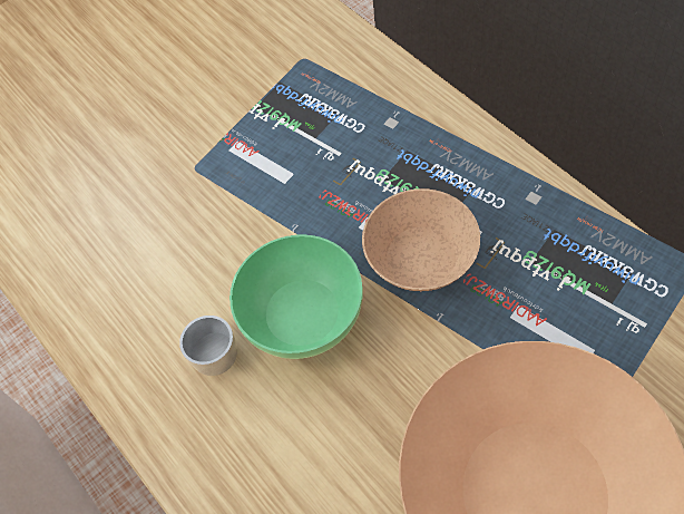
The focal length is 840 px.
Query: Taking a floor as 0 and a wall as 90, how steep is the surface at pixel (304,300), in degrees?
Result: 0
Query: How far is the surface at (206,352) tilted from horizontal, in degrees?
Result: 0
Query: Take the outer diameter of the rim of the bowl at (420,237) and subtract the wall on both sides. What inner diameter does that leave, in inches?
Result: 4
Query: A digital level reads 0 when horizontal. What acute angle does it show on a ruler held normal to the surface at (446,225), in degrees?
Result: 36
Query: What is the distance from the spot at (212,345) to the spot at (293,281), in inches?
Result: 4
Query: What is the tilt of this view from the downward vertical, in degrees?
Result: 31
